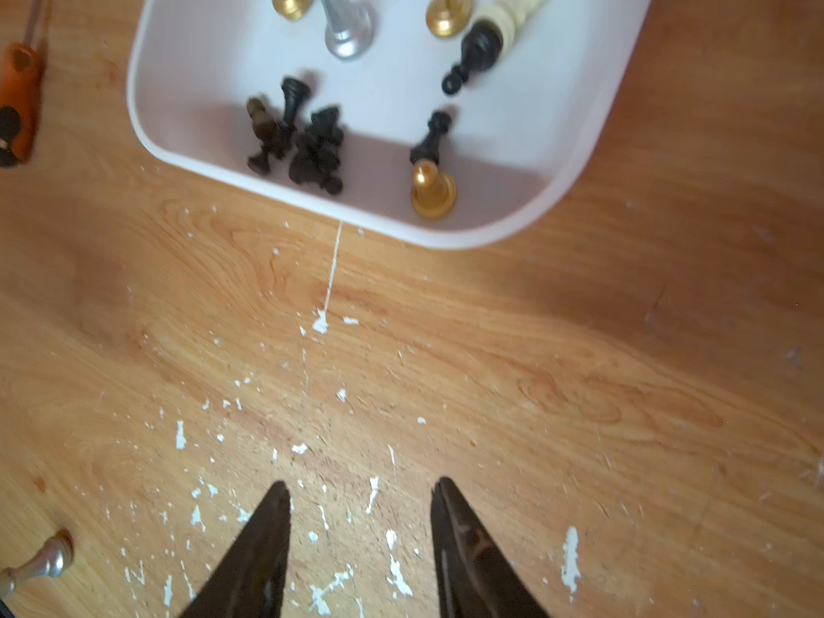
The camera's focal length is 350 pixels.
Which side of the gold pawn near 433,191, right or left in the image, would need padding to protect it from a sideways knock against the big black pawn near 296,91?
left
If the big black pawn near 296,91 slides right in the image, does the sideways gap between it and the gold pawn near 433,191 get smaller?
yes
Calling sorted(objects, key=lambda o: o.y) on pixel coordinates with y pointing down, which is first, the gold pawn near 433,191 or the big black pawn near 296,91?
the big black pawn
